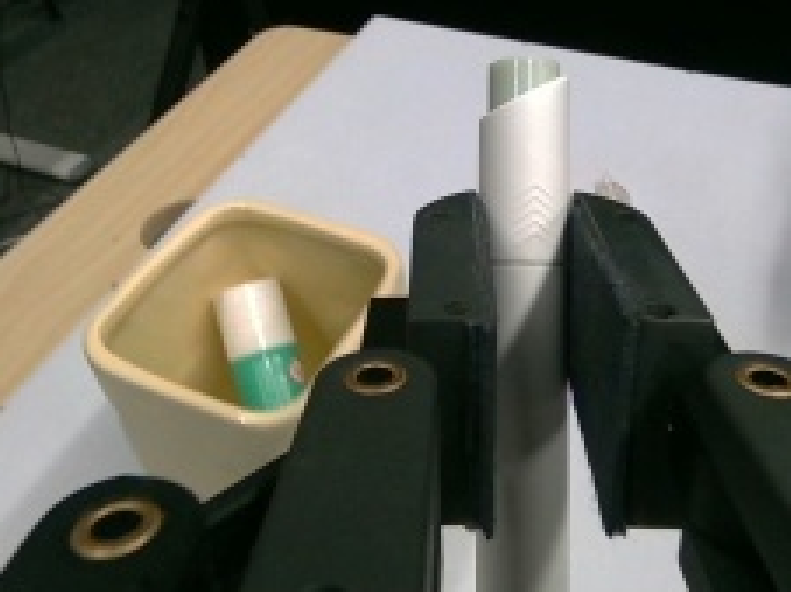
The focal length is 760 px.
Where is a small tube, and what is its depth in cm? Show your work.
Location: (260, 341)
Edges: (230, 353), (295, 336)
Size in pixels = √((295 - 230)² + (353 - 336)²) = 67 px
Actual size ≈ 2.4 cm
Distance from the camera = focal length × actual size / size in pixels = 760 × 2.4 / 67 = 27.2 cm
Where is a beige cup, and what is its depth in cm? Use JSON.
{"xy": [204, 439], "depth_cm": 22.0}
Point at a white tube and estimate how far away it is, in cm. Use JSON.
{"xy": [533, 527], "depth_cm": 9.1}
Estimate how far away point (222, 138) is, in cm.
52.9
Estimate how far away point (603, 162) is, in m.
0.47
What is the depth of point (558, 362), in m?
0.09
